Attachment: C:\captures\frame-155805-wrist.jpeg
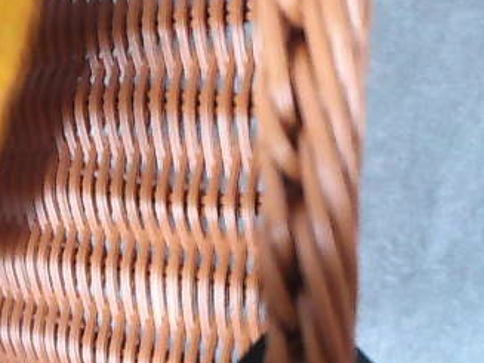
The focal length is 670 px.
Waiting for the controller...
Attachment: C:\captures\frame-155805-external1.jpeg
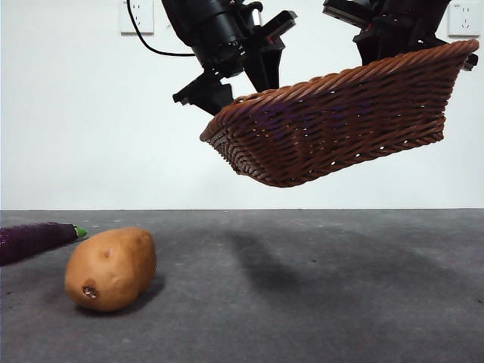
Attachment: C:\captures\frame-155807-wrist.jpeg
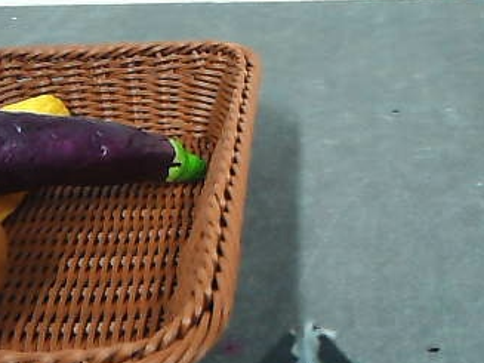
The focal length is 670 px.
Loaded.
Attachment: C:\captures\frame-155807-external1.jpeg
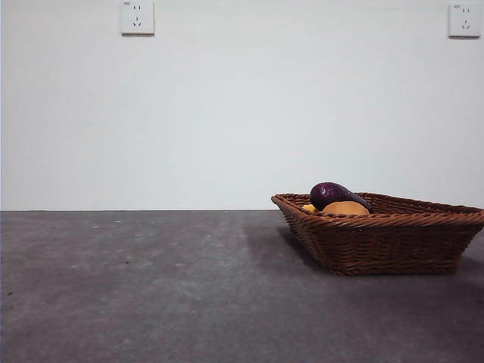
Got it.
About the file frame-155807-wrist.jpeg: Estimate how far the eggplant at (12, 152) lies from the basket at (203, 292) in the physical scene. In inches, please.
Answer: 5.2 inches
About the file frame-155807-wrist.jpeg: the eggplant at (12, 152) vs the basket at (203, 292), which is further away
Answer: the eggplant
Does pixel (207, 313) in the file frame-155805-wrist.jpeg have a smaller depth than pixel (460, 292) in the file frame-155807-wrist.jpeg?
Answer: yes
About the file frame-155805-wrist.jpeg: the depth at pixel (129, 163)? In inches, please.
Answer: 7.7 inches
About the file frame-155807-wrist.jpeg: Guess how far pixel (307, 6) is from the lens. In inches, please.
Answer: 27.7 inches
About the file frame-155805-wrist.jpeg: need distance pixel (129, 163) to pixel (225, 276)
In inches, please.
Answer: 1.8 inches
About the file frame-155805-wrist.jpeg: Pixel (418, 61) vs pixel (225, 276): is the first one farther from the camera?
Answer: yes
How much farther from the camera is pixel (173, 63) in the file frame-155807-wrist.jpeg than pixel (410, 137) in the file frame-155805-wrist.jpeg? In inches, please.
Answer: 6.3 inches
